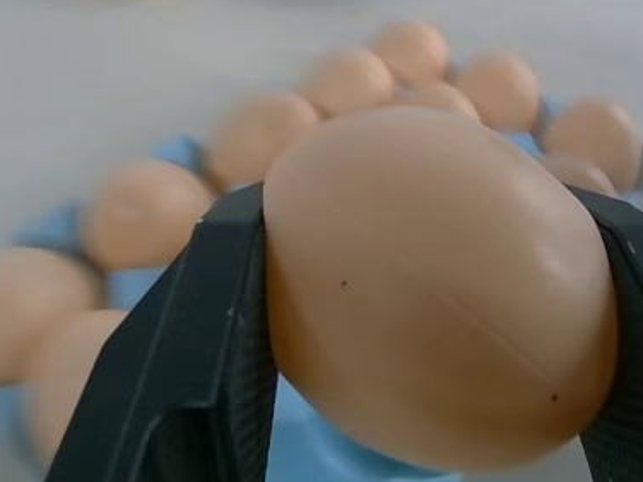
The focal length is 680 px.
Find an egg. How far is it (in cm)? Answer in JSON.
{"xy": [442, 294], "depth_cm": 7.0}
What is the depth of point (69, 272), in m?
0.192
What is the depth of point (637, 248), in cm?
7.5
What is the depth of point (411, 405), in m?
0.071
